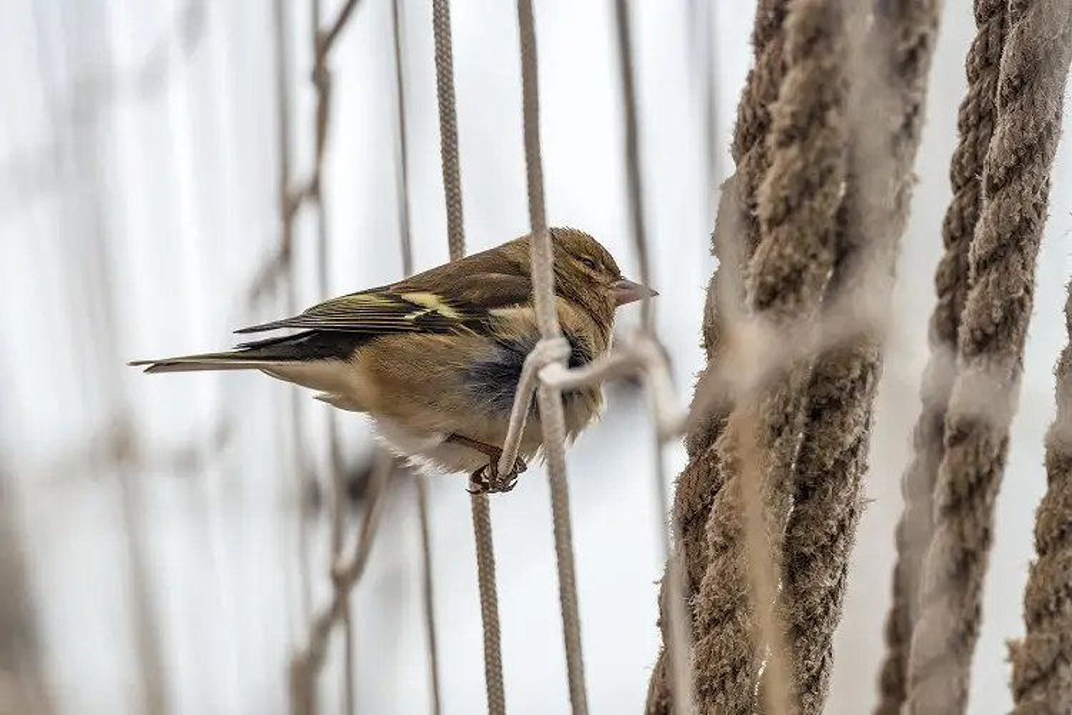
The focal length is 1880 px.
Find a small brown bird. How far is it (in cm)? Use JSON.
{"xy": [446, 349], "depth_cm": 51.8}
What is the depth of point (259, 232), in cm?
52.9
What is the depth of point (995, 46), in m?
0.333
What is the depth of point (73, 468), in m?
0.509
